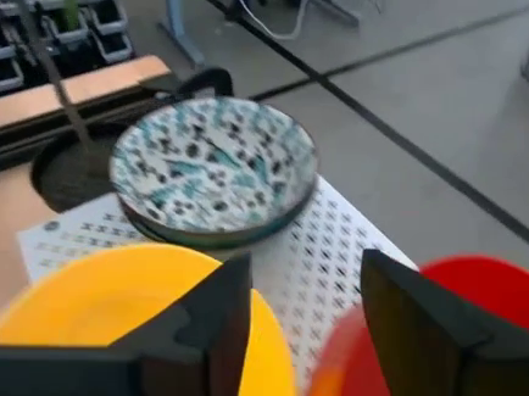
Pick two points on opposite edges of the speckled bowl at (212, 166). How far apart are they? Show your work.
Physical size: about 12.0 cm
Opposite edges: (113, 148), (311, 195)
Size in the image = sqrt((311 - 113)^2 + (195 - 148)^2) = 204 px
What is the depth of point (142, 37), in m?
2.554
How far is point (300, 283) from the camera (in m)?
0.253
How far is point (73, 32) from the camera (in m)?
1.959
